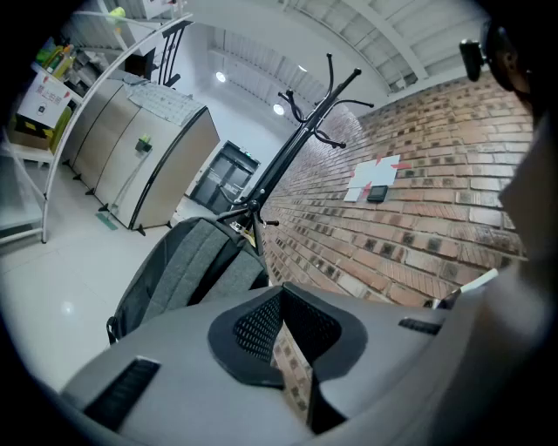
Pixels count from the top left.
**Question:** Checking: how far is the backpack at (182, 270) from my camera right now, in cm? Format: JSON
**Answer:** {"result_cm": 19.5}

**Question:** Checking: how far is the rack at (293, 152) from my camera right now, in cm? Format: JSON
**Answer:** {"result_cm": 37.5}

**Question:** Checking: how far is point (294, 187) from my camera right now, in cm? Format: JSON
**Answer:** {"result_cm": 160.0}

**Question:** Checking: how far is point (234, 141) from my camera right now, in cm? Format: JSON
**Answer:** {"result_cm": 466.1}

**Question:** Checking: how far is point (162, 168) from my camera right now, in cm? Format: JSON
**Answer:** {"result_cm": 114.7}

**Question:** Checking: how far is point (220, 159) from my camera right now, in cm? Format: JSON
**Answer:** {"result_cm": 468.2}

